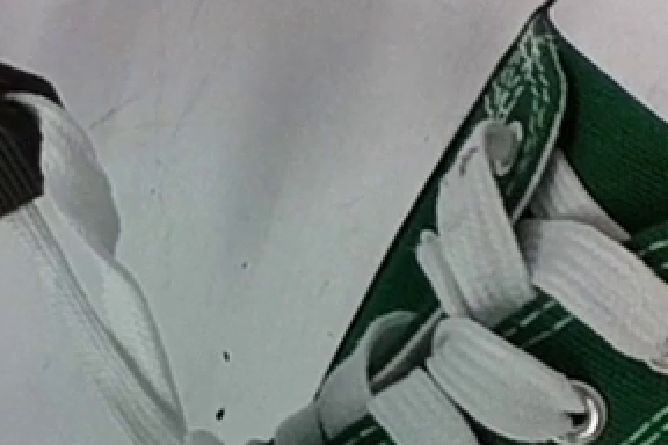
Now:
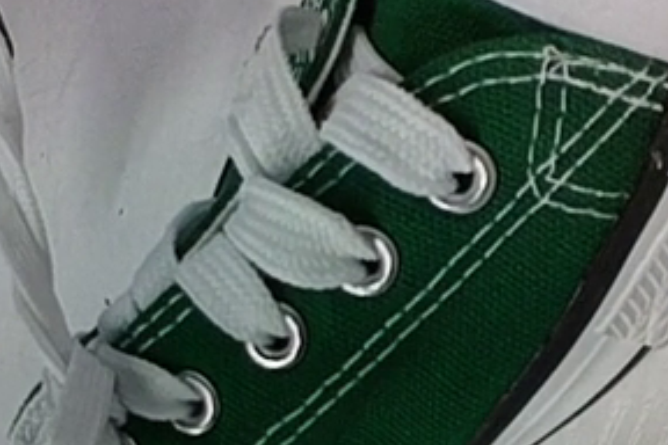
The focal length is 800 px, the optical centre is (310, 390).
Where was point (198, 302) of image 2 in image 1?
[395, 438]
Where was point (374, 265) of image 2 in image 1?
[581, 417]
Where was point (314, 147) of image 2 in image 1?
[524, 289]
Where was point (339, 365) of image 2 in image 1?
out of view
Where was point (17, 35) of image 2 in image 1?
[123, 62]
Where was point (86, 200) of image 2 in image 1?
[205, 246]
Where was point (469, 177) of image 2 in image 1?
out of view
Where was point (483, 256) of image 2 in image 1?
out of view
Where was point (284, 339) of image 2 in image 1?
out of view
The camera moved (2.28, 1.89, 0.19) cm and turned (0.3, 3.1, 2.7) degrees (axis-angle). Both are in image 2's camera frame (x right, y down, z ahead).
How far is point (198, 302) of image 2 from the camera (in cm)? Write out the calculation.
Same point in image 1: (395, 438)
Lens distortion: small
Without the rotation = (395, 438) rotated by (-0.3, -3.1, -2.7) degrees = (354, 439)
Shift in x = 354 - 198 = 156 px
Pixels from centre = 354 - 310 = 44 px
Depth = (focal length * move right - pixels from centre * move ahead) / shift = (800 * 2.28 - 44 * 0.19) / 156 = (1824 - 8.36) / 156 = 1815.64 / 156 = 11.6 cm
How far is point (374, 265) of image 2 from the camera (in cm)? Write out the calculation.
Same point in image 1: (581, 417)
Lens distortion: too large to triangulate
Estimated depth: about 10.4 cm
